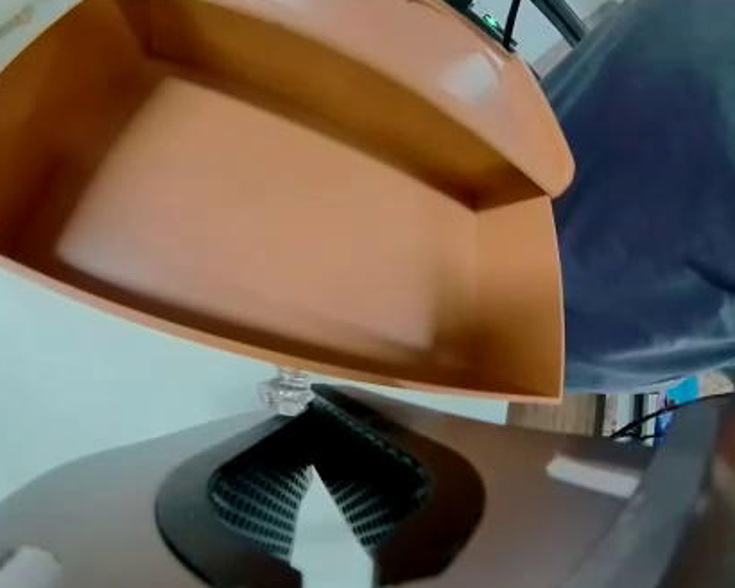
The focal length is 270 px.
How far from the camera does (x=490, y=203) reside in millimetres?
190

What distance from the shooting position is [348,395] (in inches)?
3.74

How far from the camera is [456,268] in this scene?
18.6cm

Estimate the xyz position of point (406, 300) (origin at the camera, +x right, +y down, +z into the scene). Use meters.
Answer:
(0.023, 0.004, 0.164)

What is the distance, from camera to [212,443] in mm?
62

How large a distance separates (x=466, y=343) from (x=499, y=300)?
35 mm

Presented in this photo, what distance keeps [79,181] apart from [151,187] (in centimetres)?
3.8

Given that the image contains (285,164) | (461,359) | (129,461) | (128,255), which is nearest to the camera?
(129,461)

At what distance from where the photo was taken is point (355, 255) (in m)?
0.149

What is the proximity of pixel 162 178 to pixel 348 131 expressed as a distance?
11.2cm

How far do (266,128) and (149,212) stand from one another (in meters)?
0.078

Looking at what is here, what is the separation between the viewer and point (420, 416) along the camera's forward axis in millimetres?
83

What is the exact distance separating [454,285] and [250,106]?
0.168m

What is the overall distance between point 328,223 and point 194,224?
0.231 ft

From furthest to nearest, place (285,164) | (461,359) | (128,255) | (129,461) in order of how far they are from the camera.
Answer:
(461,359)
(285,164)
(128,255)
(129,461)

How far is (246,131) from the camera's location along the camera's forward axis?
0.389 feet

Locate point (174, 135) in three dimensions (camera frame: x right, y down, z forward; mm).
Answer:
(-94, -81, 99)

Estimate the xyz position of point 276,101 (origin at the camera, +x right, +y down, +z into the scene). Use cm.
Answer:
(-4.7, -11.1, 12.6)

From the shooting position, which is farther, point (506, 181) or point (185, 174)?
point (506, 181)

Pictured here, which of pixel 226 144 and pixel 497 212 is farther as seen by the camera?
pixel 497 212

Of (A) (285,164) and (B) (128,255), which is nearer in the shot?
(B) (128,255)

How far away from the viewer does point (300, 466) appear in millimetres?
94

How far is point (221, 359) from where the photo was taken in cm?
12.2
